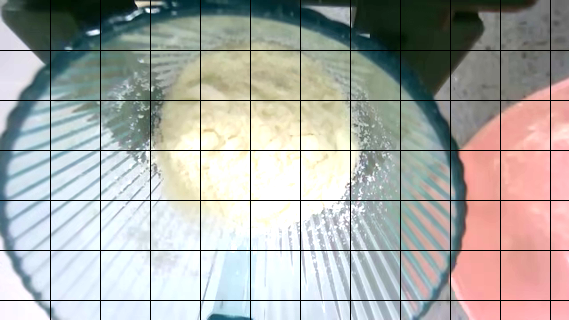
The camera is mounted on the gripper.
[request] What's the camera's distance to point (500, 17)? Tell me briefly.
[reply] It's about 184 mm away.
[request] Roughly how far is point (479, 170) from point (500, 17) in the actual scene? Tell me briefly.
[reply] 111 mm or so.
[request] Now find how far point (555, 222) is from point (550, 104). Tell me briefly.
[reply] Around 82 mm.
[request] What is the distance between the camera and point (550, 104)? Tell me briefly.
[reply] 120 mm, roughly.
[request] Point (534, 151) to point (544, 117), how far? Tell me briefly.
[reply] 29 mm or so.
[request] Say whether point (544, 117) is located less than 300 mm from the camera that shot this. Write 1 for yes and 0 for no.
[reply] 1
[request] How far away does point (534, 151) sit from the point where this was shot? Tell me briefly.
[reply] About 150 mm.
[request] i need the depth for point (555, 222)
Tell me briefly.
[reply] The depth is 161 mm.
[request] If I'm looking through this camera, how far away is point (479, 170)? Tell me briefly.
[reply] Around 145 mm.
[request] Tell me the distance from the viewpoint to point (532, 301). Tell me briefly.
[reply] Its depth is about 150 mm.
